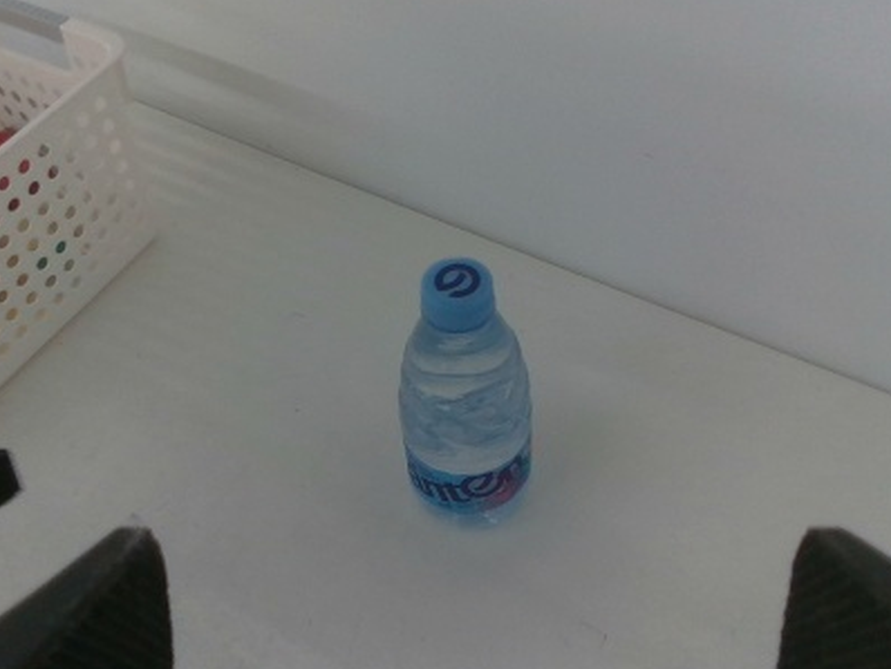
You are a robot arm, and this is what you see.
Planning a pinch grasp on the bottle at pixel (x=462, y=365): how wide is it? ~6.0 centimeters
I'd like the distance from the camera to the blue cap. ~43.0 centimeters
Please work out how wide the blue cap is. ~3.0 centimeters
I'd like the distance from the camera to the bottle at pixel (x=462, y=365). ~45.0 centimeters
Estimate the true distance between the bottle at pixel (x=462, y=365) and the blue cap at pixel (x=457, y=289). ~3.9 centimeters
